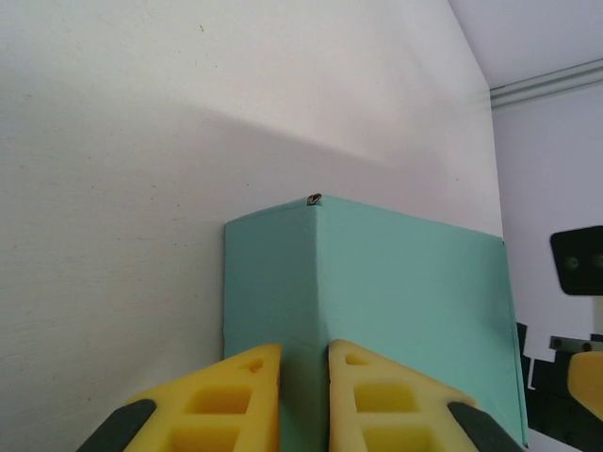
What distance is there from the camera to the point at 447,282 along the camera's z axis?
0.141 m

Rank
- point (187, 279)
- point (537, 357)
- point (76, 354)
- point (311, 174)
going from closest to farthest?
point (76, 354) < point (187, 279) < point (311, 174) < point (537, 357)

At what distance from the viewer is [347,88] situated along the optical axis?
203 mm

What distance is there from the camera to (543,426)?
235 mm

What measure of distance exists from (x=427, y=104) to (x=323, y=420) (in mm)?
310

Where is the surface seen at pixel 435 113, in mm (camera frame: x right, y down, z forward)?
(130, -106, 348)

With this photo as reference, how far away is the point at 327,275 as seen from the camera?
9.1cm

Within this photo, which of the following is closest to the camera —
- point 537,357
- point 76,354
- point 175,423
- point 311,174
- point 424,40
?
point 175,423

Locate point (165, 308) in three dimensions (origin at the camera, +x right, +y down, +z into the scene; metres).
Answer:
(-0.037, 0.023, 0.102)

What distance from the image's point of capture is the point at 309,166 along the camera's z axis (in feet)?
0.545

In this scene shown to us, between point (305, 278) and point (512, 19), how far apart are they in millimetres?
574

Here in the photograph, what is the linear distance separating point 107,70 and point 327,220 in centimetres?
6.8

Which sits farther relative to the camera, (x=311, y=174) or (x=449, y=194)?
(x=449, y=194)

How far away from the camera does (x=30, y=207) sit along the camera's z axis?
78 millimetres

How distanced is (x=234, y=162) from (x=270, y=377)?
76 mm

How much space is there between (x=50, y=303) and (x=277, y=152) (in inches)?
3.73

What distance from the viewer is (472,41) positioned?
0.540 meters

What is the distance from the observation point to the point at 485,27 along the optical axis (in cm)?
50.9

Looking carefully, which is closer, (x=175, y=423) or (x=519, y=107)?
(x=175, y=423)

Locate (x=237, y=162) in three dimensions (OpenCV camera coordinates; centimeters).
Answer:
(-2.1, -2.2, 13.0)

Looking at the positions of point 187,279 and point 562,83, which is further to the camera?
point 562,83

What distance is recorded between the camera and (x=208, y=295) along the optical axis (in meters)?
0.114

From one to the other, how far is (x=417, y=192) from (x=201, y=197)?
21.2 centimetres
